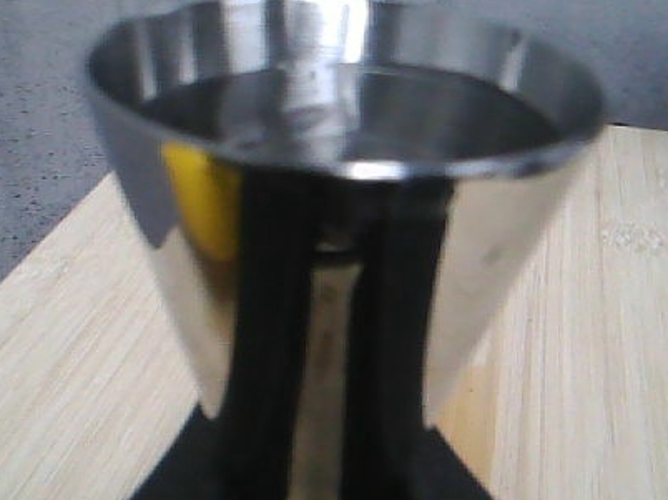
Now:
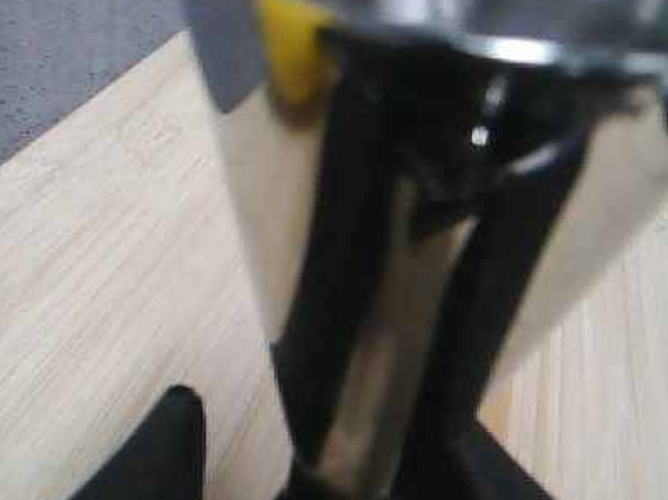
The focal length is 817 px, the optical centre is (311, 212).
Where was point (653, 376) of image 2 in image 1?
[631, 405]
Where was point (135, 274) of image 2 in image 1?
[140, 362]
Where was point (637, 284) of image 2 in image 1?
[616, 311]
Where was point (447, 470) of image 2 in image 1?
on the gripper
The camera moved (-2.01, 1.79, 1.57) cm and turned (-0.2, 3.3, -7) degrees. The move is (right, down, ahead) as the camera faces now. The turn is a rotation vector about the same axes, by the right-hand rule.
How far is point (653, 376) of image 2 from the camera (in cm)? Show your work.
In image 1: (631, 405)
Lens distortion: small
Without the rotation = (631, 405) rotated by (0.2, -3.3, 7) degrees = (553, 432)
Shift in x = 553 − 653 = -100 px
Pixels from centre = 553 − 311 = 242 px
Depth = (focal length × move right − pixels from centre × move ahead) ÷ shift = (817 × (-2.01) − 242 × 1.57) ÷ (-100) = (-1642.17 − 379.94) ÷ (-100) = -2022.11 ÷ (-100) = 20.2 cm
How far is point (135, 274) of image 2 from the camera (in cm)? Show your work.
In image 1: (140, 362)
Lens distortion: small
Without the rotation = (140, 362) rotated by (0.2, -3.3, 7) degrees = (73, 336)
Shift in x = 73 − 135 = -62 px
Pixels from centre = 73 − 311 = -238 px
Depth = (focal length × move right − pixels from centre × move ahead) ÷ shift = (817 × (-2.01) − (-238) × 1.57) ÷ (-62) = (-1642.17 − (-373.66)) ÷ (-62) = -1268.51 ÷ (-62) = 20.5 cm
